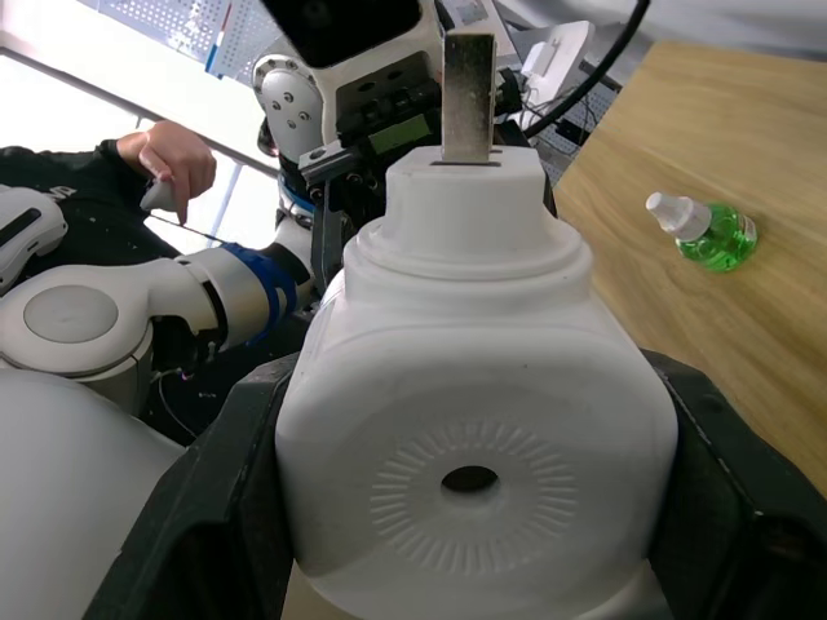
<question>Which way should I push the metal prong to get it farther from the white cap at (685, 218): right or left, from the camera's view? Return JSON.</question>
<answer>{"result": "left"}</answer>
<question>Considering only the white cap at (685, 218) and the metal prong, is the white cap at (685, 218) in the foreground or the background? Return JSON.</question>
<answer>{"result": "the background"}</answer>
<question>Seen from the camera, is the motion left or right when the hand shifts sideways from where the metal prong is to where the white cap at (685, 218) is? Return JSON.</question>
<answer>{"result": "right"}</answer>
